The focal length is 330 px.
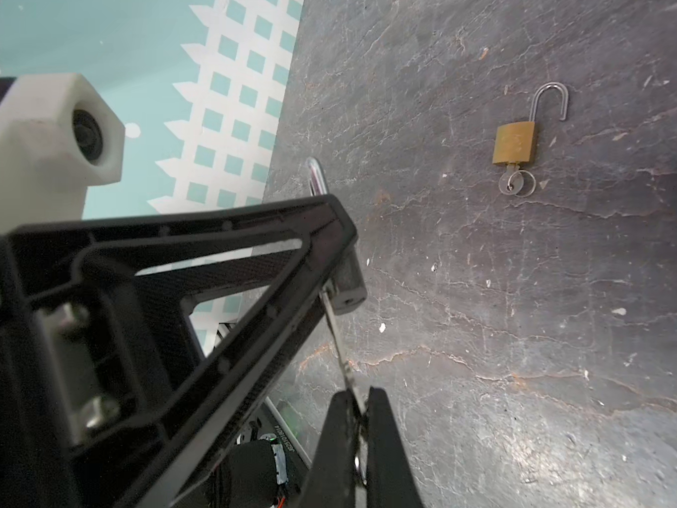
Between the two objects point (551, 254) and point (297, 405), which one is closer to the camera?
point (551, 254)

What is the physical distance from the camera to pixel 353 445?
0.258 ft

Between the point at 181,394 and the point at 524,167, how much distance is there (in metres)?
0.215

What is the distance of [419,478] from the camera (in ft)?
0.815

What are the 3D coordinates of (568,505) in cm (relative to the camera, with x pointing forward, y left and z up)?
(17.2, -11.7, -11.8)

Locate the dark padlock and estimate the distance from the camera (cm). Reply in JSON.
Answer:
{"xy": [350, 287], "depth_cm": 10.0}

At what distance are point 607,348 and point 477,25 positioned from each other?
0.230m

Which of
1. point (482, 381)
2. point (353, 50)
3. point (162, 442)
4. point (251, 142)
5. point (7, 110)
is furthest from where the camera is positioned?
point (251, 142)

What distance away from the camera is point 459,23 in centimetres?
25.9

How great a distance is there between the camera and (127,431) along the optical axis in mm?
70

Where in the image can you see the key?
(340, 346)

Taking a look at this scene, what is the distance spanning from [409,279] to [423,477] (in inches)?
5.18

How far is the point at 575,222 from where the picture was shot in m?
0.177

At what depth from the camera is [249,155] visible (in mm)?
625

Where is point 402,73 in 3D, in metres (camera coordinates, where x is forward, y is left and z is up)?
(0.311, -0.063, 0.166)

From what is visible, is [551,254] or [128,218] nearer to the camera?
[128,218]

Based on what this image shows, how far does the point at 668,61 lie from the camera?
0.148 meters

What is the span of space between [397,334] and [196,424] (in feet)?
0.732

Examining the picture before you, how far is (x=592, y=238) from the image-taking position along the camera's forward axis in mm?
170
